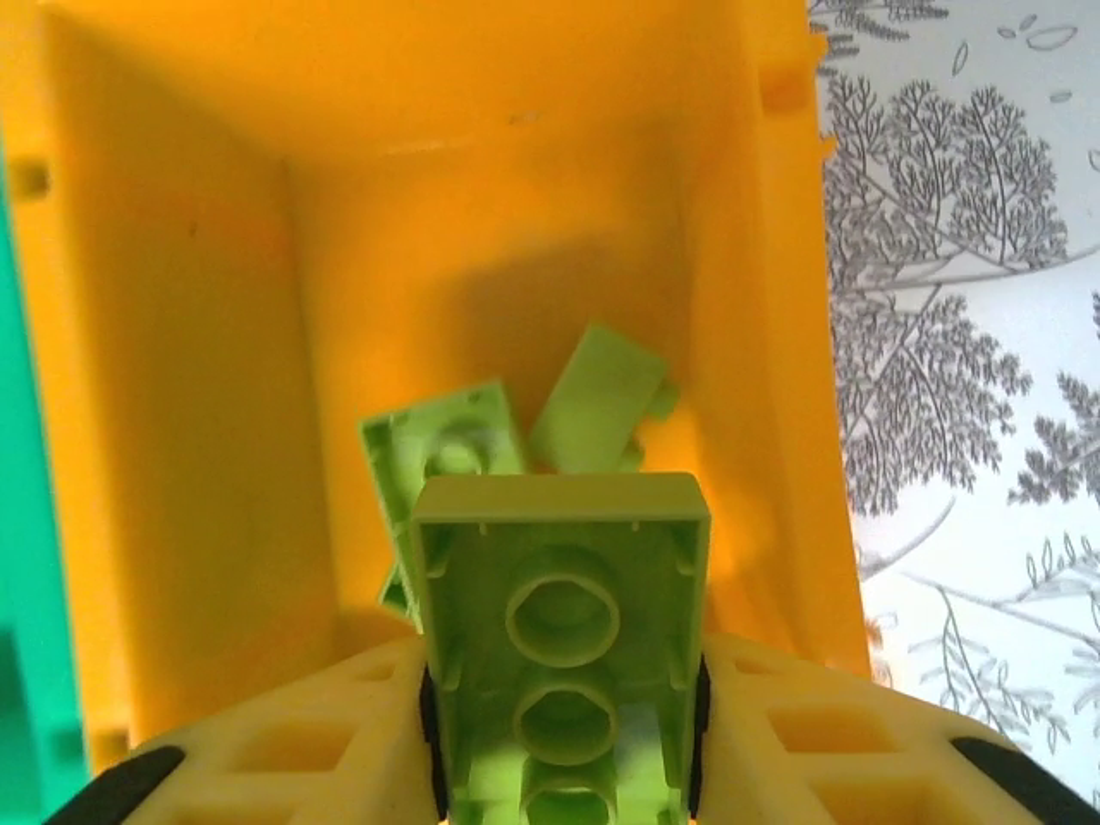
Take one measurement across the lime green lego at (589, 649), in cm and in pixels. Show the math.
Physical size ≈ 3.0 cm
Edge pixels: (428, 649), (700, 649)
Apparent size = 700 - 428 = 272 px
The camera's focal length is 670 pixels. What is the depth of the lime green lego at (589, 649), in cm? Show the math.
Distance from the camera = focal length * physical size / apparent size = 670 * 3.0 / 272 = 7.4 cm
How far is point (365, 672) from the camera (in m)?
0.079
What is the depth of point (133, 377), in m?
0.107
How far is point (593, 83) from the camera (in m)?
0.147
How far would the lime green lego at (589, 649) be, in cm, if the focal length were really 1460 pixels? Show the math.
Distance from the camera = focal length * physical size / apparent size = 1460 * 3.0 / 272 = 16.1 cm
